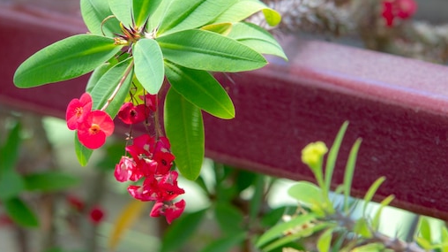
- Depth to the green plant sprout near (157, 52), please.
- around 51.8 cm
- Which one's nearer, point (188, 64) or point (257, 134)?
- point (188, 64)
- Checking: how far is the red flower cluster near (153, 175) from my camera right now?
- around 54.1 cm
- What distance is point (367, 169) from the camera at?
- around 62.2 cm
- Tell me if point (360, 96) is nearer to the camera than 100 cm. Reply YES or NO.
- YES
- Estimate the real-world distance between the red flower cluster near (153, 175) and the green plant sprout near (157, 52).
- around 6.6 cm
